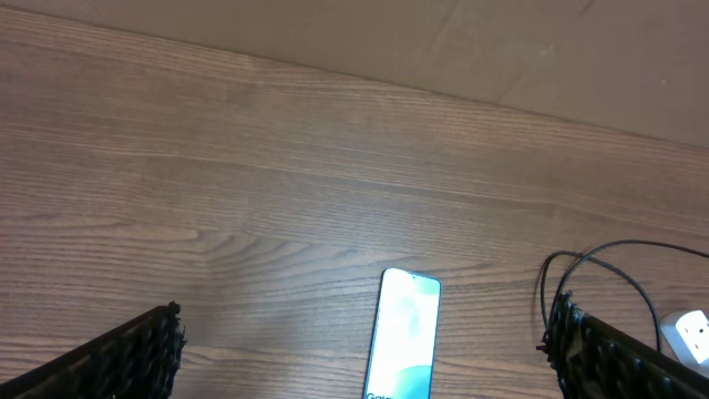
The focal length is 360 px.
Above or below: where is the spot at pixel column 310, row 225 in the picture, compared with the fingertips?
above
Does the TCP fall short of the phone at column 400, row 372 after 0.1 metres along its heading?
yes
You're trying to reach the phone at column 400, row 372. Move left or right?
right
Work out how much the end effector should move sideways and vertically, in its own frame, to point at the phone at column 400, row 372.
0.051 metres to the right and 0.283 metres down
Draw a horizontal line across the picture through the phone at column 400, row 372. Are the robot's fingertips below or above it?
above
